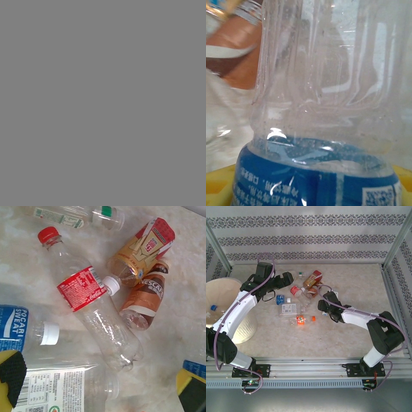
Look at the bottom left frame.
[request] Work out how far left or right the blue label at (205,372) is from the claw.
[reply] For the blue label at (205,372): 12.0cm to the right.
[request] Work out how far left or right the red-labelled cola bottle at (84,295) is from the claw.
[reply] For the red-labelled cola bottle at (84,295): 6.0cm to the left.
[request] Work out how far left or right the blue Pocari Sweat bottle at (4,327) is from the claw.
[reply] For the blue Pocari Sweat bottle at (4,327): 13.6cm to the left.
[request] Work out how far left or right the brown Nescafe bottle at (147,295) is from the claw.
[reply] For the brown Nescafe bottle at (147,295): 3.5cm to the right.
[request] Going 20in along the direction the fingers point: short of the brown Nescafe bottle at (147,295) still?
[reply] no
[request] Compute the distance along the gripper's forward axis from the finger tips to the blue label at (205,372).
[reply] Roughly 16.0cm.
